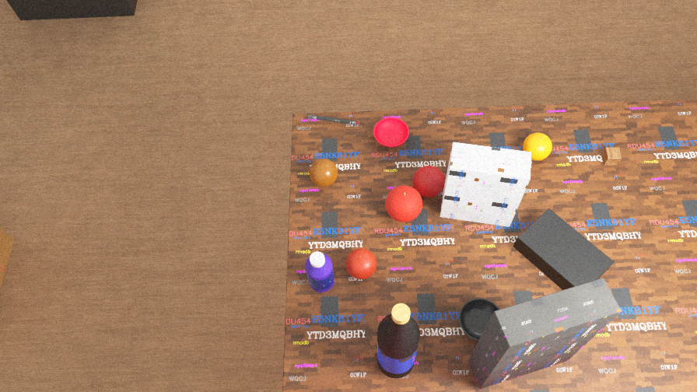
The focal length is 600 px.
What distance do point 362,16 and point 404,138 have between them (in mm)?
1473

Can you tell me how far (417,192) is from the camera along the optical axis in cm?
135.6

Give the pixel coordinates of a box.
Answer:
(541, 332)

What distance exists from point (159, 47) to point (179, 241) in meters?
0.999

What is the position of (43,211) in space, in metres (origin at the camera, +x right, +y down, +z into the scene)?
(-1.186, 0.059, 2.349)

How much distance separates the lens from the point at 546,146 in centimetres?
141.1

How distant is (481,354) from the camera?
1107 millimetres

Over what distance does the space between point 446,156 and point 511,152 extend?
270 mm

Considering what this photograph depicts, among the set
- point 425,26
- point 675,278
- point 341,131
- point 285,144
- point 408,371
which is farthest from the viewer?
point 425,26

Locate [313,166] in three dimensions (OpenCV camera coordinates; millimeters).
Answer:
(-82, -70, 1407)

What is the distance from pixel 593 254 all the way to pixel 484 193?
0.269 m

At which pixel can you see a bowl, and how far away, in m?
(476, 316), 1.271 m

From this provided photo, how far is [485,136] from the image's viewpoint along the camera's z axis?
1.498m

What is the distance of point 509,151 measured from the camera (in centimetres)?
122.1

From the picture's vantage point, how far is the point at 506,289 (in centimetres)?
130.2

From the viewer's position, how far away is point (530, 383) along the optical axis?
1.205 meters

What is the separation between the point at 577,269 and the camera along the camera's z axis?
126.5 centimetres

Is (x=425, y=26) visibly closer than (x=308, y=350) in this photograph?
No

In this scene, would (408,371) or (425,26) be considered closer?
(408,371)

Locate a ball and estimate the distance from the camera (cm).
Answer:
[323, 173], 139.3 cm
